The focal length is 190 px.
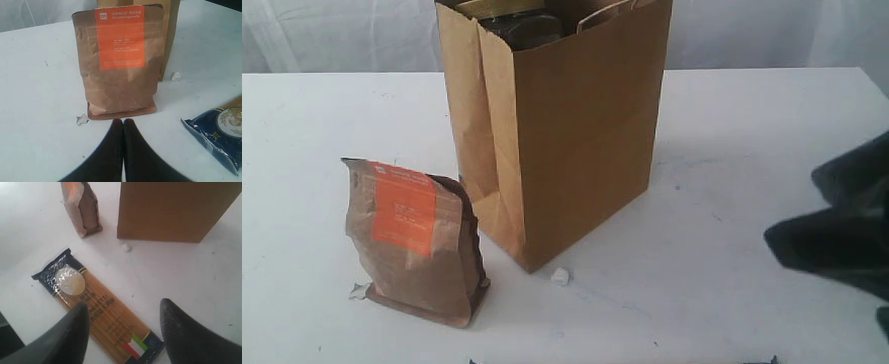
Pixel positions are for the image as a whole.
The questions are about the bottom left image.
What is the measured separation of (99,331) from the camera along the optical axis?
0.353 m

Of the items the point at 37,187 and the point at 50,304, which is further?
the point at 37,187

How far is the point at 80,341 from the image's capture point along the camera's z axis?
101 millimetres

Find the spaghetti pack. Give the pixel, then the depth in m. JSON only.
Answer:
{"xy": [102, 312], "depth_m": 0.366}

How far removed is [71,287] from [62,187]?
0.231 meters

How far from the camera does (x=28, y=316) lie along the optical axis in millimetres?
382

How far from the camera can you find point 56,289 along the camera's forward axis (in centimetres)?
38.7

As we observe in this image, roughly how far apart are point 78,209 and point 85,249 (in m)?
0.107

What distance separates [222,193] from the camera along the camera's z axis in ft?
1.051

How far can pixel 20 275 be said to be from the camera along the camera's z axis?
1.375 feet

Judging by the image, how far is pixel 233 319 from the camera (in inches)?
15.41

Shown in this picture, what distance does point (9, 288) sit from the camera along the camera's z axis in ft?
1.329

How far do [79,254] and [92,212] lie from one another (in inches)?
4.19

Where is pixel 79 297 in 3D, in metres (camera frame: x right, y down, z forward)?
(-0.083, 0.066, 0.377)

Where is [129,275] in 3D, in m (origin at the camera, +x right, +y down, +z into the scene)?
(0.021, 0.023, 0.430)

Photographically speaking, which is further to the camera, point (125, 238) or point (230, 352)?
point (125, 238)

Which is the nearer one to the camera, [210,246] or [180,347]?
[180,347]

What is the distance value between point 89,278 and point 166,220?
206 mm
